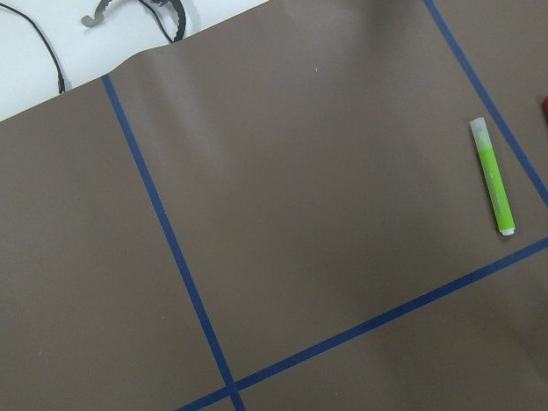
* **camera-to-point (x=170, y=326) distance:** 45 centimetres
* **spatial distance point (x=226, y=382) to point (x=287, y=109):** 32 centimetres
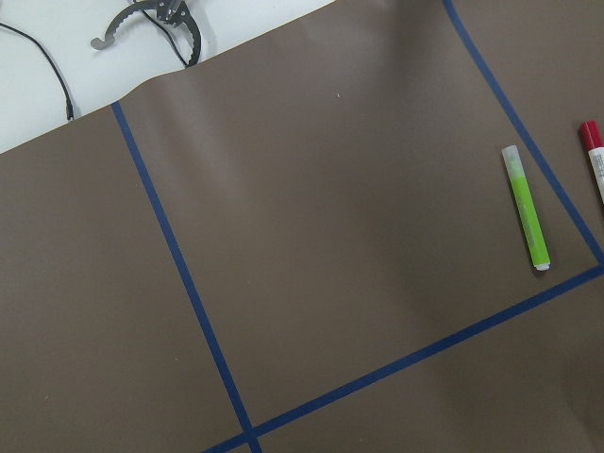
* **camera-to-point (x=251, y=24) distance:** 64 centimetres
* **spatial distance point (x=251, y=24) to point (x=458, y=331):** 50 centimetres
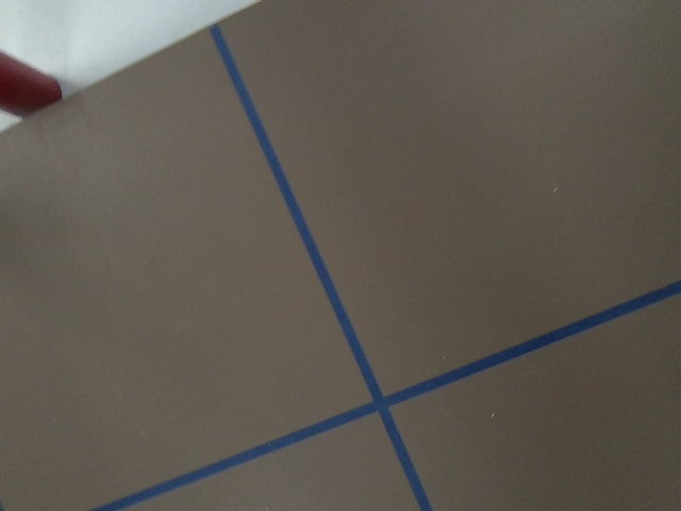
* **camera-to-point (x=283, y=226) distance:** 47 centimetres
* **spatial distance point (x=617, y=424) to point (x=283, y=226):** 35 centimetres
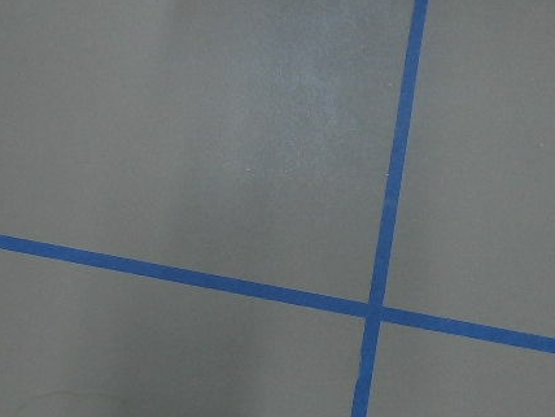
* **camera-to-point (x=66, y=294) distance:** 41 centimetres
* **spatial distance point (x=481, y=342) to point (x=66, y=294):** 29 centimetres
